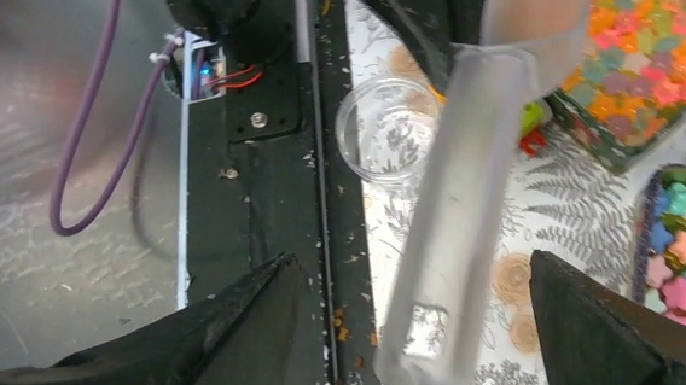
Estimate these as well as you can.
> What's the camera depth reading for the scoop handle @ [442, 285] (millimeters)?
137
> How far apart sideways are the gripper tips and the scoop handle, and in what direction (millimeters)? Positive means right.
8
